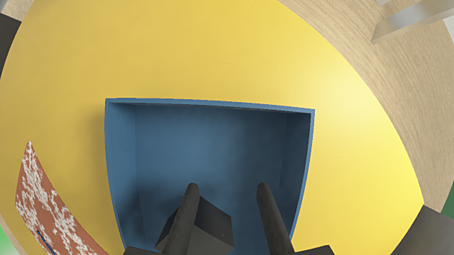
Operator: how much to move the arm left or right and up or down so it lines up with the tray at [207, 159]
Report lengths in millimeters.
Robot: In the wrist camera view, aligning the jaws with the tray takes a move of 18 millimetres left and 13 millimetres up.
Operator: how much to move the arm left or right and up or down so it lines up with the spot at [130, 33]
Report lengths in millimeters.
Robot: In the wrist camera view, aligning the jaws with the spot at [130, 33] takes a move of 98 millimetres left and 135 millimetres up.
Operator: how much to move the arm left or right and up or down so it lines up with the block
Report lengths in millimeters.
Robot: In the wrist camera view, aligning the jaws with the block takes a move of 16 millimetres left and 23 millimetres down.
